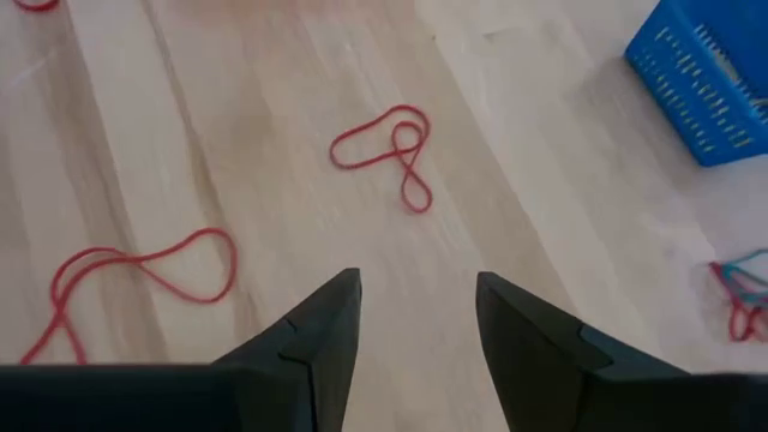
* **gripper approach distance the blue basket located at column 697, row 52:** 21.9 centimetres
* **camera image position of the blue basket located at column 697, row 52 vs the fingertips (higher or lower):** Higher
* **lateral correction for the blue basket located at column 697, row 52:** Right
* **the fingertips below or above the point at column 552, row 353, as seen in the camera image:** Above
